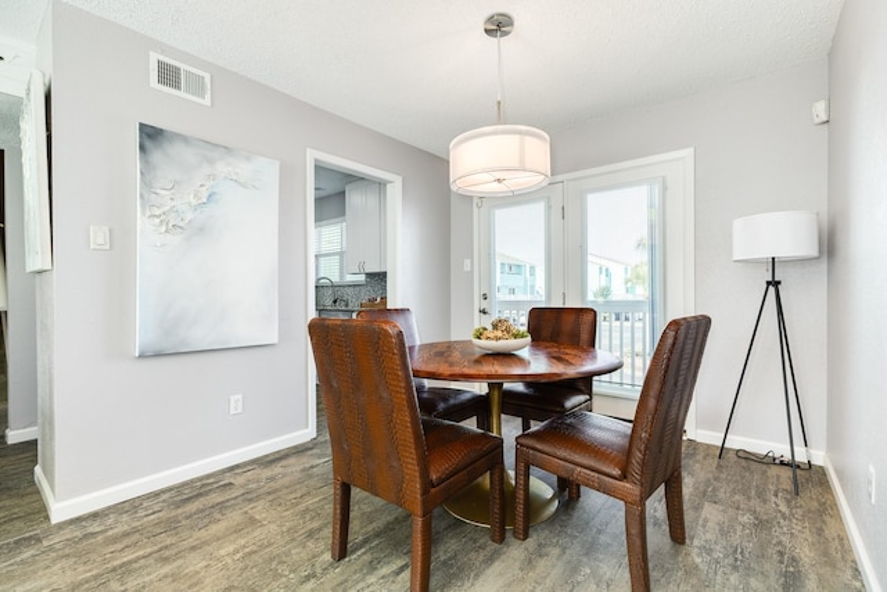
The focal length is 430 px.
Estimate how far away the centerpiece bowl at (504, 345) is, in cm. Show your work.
Edge pixels: (472, 344), (531, 342)
Physical size ≈ 27.2 cm
Size in the image = √((531 - 472)² + (344 - 342)²) = 59 px
Distance from the camera = focal length × physical size / size in the image = 430 × 27.2 / 59 = 198.2 cm
